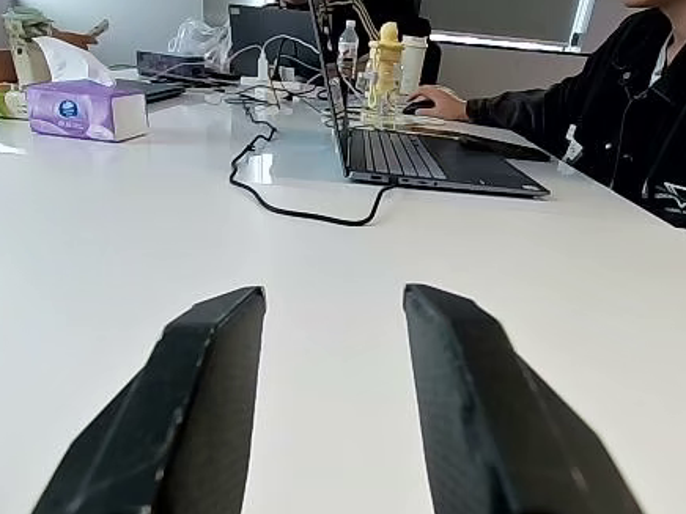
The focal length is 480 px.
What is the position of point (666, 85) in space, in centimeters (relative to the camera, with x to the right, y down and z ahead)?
(46.3, -24.5, 69.2)

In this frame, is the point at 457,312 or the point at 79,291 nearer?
the point at 457,312

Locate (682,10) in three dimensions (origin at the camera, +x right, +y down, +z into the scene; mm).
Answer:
(493, -359, 702)

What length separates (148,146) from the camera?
2.132 ft

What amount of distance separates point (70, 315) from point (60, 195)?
8.63 inches

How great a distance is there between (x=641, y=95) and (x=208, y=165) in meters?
0.66

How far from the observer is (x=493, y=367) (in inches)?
2.60

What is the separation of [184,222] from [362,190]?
22.0 centimetres

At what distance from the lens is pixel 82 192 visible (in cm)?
46.2

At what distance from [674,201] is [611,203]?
0.393 ft

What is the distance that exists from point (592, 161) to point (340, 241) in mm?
626

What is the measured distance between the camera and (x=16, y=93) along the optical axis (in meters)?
0.71

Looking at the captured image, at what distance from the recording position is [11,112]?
71.4 centimetres

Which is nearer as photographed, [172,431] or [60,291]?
[172,431]

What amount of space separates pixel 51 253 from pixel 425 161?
0.51m

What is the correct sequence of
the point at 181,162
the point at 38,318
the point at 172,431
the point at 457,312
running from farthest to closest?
the point at 181,162, the point at 38,318, the point at 457,312, the point at 172,431

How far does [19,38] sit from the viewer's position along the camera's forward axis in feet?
3.26

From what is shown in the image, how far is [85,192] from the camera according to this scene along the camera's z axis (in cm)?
46.2

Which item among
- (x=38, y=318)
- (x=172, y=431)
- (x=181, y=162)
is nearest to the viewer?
(x=172, y=431)

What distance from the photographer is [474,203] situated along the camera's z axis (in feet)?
1.83

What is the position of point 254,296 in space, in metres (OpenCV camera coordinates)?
(-0.018, 0.008, 0.097)

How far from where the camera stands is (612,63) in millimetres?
851
